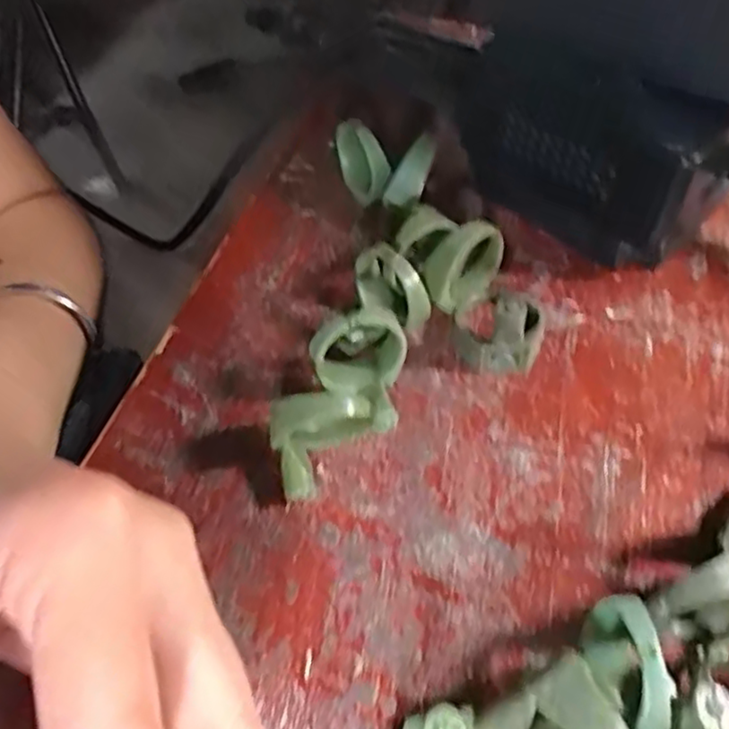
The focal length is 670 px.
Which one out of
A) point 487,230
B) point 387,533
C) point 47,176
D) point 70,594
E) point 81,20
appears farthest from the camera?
point 81,20

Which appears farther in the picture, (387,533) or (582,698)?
(387,533)

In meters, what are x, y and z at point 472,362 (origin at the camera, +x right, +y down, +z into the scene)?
(0.032, -0.001, 0.199)

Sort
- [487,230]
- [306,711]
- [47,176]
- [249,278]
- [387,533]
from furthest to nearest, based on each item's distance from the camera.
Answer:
1. [47,176]
2. [249,278]
3. [487,230]
4. [387,533]
5. [306,711]

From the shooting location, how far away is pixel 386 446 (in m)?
0.188

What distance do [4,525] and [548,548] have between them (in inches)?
4.81

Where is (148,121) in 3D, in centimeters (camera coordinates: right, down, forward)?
(-51.5, -58.0, 160.3)

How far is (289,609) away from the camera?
165mm

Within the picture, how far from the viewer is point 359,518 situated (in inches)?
7.00

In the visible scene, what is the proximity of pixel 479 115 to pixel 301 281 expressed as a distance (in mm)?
84

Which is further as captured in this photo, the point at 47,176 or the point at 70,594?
the point at 47,176

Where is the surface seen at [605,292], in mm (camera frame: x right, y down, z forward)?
(76, -23, 213)

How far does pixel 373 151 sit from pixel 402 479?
0.107 m

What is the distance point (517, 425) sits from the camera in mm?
190

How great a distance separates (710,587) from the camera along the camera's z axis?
0.137m

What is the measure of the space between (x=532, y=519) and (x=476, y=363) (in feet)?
0.157

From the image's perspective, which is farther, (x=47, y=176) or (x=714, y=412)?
(x=47, y=176)

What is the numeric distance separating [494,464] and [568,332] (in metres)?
0.050

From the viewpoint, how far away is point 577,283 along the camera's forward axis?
21.5cm

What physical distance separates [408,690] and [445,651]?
0.012 metres

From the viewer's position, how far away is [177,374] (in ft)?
0.678

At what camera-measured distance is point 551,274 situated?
0.717 feet

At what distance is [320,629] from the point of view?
0.163 metres
